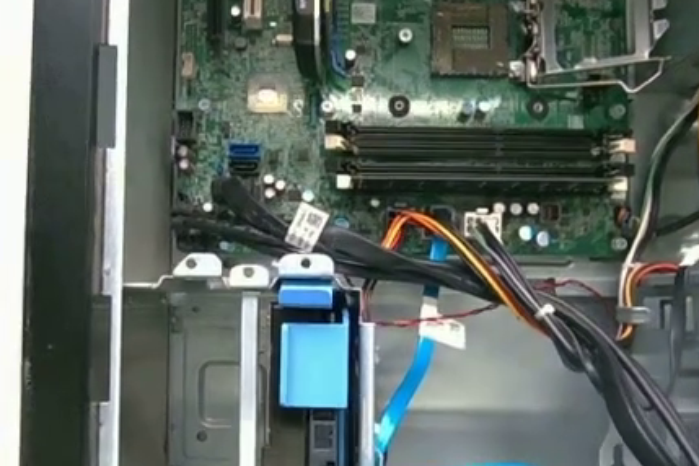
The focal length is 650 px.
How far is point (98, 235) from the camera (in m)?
0.192
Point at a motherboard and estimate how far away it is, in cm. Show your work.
Location: (377, 36)
Opposite edges: (180, 49), (601, 65)
Span in the image = sqrt((601 - 180)^2 + (65 - 49)^2) = 421 px
Real span ≈ 22.2 cm
Distance from the camera = focal length * real span / span in the image = 650 * 22.2 / 421 = 34.3 cm
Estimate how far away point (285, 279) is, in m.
0.205
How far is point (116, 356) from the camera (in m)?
0.193
